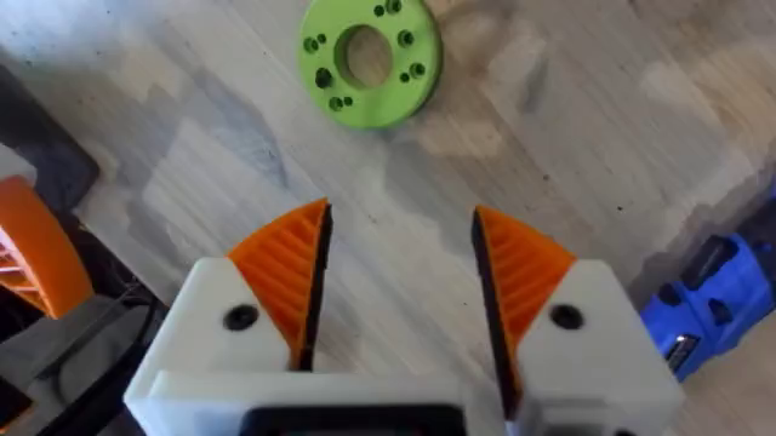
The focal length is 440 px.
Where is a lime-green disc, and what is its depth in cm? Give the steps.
Pixel: (361, 107)
Endpoints: (300, 63), (440, 63)
Size in pixels = 440 - 300 = 140 px
Physical size ≈ 8.7 cm
Distance = focal length · physical size / size in pixels = 440 · 8.7 / 140 = 27.3 cm
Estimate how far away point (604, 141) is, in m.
0.27
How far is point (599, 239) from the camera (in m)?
0.29
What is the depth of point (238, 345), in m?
0.14
